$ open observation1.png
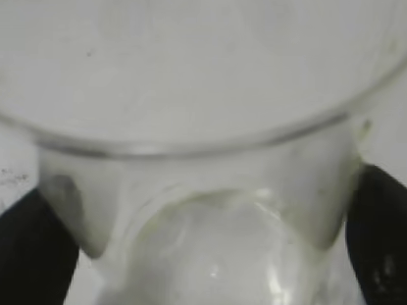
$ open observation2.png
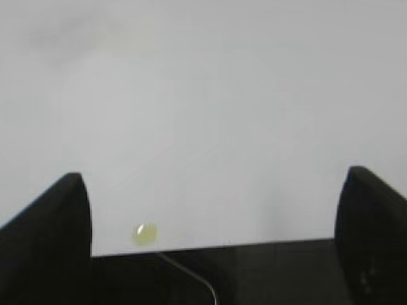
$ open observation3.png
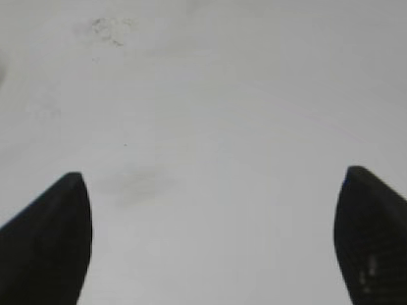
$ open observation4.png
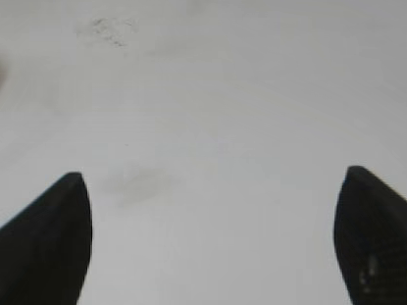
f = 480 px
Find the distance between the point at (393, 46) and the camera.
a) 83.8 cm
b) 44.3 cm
b
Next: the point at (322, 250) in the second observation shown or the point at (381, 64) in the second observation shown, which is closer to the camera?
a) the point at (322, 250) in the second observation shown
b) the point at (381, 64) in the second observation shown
b
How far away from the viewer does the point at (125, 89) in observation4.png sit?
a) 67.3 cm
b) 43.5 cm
b
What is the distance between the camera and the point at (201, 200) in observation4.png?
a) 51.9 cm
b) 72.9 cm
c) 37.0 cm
c
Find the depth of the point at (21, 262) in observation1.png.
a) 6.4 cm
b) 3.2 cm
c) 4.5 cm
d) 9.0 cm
d
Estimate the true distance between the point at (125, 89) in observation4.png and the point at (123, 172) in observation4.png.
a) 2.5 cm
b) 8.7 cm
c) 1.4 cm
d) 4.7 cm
b
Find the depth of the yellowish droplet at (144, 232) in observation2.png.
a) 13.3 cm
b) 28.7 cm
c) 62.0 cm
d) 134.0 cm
b
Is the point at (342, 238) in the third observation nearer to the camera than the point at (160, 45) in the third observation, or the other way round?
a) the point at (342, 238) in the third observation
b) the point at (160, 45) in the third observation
a
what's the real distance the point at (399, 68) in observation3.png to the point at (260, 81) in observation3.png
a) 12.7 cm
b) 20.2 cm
a
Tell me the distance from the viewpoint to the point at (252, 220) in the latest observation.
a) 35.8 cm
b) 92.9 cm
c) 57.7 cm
a
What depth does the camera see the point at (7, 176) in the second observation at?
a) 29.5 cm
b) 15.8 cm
a
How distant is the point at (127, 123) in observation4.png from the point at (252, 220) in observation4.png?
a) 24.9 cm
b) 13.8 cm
b
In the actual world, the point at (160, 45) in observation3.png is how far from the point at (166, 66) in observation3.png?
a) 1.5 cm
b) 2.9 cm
b
